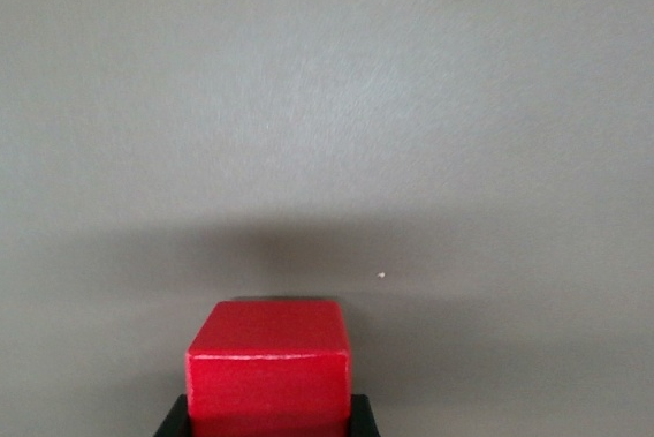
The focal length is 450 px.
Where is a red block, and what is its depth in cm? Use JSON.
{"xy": [268, 391], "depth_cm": 13.6}
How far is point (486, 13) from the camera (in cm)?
17.4
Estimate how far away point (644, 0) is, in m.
0.17
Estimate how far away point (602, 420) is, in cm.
20.4
